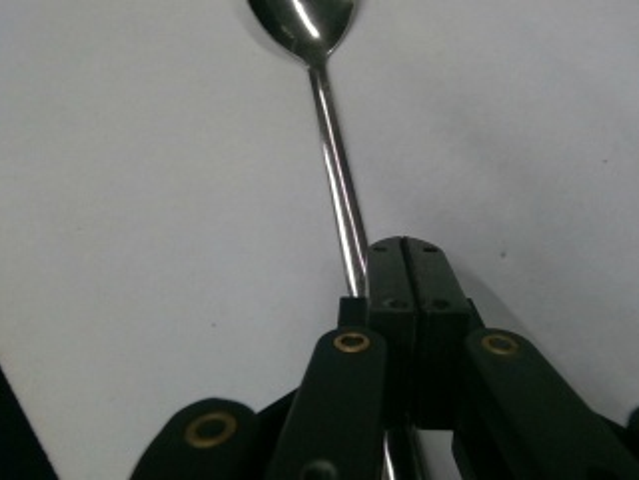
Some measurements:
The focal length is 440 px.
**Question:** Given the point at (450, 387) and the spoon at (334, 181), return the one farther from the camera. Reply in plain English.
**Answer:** The farther one is the spoon at (334, 181).

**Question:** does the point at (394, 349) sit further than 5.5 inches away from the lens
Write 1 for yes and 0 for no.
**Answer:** 0

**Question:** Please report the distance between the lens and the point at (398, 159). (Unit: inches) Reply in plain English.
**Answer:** The camera is 4.7 inches from the point at (398, 159).

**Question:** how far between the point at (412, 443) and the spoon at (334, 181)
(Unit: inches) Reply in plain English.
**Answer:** I get 2.7 inches.

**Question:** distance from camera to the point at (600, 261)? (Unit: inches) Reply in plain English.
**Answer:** Roughly 4.0 inches from the viewpoint.

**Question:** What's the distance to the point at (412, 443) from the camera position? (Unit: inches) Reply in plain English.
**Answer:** 3.3 inches from the camera.

